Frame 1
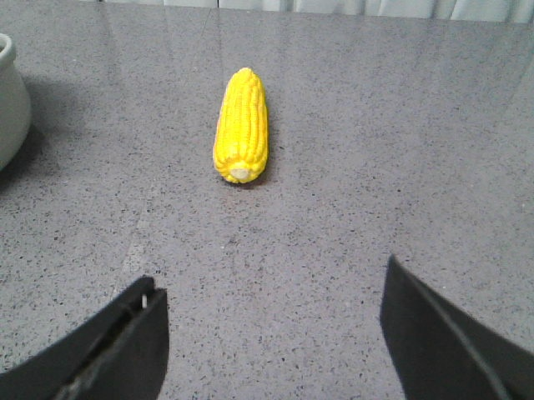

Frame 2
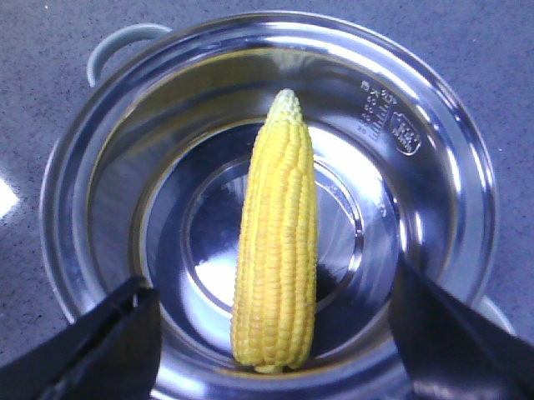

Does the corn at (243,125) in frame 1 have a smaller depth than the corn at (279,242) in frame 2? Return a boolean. false
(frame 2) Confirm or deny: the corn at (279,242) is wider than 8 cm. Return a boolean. false
